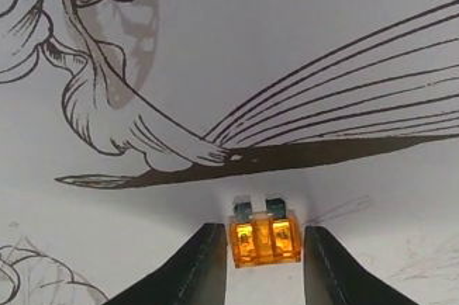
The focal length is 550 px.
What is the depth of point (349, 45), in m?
0.13
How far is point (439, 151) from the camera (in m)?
0.14
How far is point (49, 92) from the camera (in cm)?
13.8
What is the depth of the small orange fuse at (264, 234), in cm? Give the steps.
Physical size ≈ 1.5 cm
Edges: (262, 213), (267, 265)
Size in pixels = sqrt((267 - 262)^2 + (265 - 213)^2) = 52 px
Distance from the camera = focal length * physical size / size in pixels = 550 * 1.5 / 52 = 15.9 cm
